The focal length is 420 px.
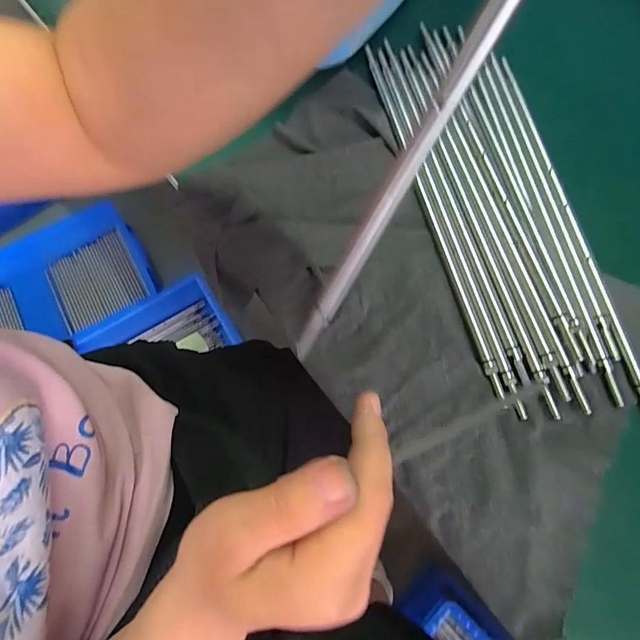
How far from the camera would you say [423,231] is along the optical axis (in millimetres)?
273

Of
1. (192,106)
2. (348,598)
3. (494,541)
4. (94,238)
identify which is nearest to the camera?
(348,598)

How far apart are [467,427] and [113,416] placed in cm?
26.0

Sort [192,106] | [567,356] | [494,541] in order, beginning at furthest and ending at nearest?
1. [567,356]
2. [494,541]
3. [192,106]

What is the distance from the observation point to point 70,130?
0.621ft

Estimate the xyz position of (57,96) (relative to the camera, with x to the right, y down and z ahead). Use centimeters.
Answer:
(-11.1, -9.5, 18.2)

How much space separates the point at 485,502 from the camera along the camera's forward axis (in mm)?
213

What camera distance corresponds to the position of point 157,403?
347 mm

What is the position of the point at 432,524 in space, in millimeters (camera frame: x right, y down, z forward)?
(61, 109, 221)

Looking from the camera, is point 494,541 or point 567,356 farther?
point 567,356

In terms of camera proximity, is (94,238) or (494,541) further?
(94,238)

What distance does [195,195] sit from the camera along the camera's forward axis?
291 mm

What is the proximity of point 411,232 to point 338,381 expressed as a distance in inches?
4.31

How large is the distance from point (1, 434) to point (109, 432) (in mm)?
128

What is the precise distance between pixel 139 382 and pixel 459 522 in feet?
0.864

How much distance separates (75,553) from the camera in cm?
25.8

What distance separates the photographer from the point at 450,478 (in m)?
0.221

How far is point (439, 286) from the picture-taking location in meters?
0.258

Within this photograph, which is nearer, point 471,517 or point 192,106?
point 192,106

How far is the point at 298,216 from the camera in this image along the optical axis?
27.6 centimetres

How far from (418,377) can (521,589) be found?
113 millimetres

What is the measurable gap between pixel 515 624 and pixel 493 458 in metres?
0.077

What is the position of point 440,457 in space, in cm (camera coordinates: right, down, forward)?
(6.6, 7.4, 22.5)
